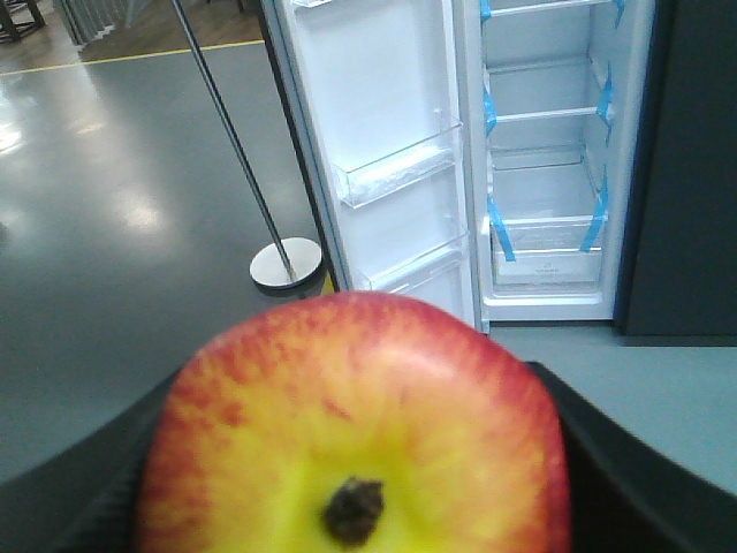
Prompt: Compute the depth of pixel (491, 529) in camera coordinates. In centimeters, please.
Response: 7.8 centimeters.

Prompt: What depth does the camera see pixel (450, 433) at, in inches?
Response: 3.3 inches.

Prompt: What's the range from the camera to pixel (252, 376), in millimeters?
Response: 88 millimeters.

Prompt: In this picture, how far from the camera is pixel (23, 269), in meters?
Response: 2.438 meters.

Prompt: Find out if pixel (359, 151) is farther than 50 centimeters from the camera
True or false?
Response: True.

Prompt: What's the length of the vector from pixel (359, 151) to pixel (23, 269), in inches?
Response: 77.7 inches.

